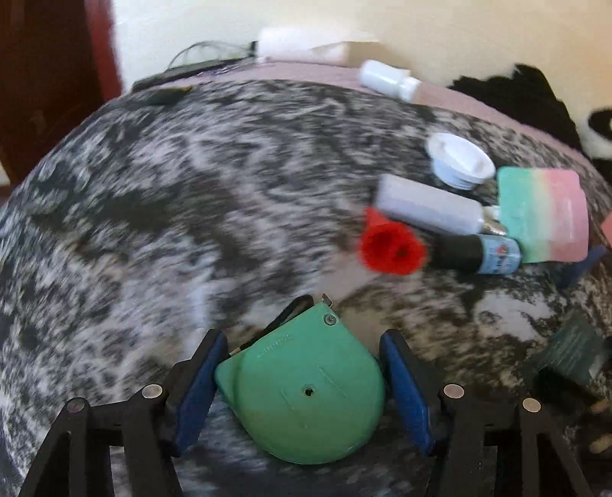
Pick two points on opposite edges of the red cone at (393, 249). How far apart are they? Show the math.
Actual size ~ 2.7 cm
Endpoints: (389, 273), (398, 222)
Size in pixels = sqrt((398 - 389)**2 + (273 - 222)**2) = 52 px
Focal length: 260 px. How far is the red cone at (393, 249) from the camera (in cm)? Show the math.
Depth = focal length * actual size / size in pixels = 260 * 2.7 / 52 = 13.5 cm
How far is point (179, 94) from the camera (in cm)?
24.0
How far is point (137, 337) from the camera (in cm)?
10.4
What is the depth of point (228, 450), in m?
0.079
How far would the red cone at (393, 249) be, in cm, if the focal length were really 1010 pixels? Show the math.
Depth = focal length * actual size / size in pixels = 1010 * 2.7 / 52 = 52.4 cm
